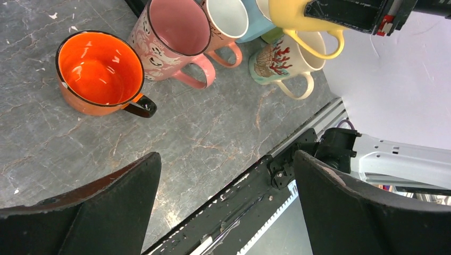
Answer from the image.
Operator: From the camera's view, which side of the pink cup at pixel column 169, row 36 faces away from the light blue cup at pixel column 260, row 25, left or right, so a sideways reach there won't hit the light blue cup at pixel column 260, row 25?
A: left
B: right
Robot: A
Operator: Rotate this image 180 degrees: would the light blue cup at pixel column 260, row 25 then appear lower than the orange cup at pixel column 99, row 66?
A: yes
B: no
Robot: A
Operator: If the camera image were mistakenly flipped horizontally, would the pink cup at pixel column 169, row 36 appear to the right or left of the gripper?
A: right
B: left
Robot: A
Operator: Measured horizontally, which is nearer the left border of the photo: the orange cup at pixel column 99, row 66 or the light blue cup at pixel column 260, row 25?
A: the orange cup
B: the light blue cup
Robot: A
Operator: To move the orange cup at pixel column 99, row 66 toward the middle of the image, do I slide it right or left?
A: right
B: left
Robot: A
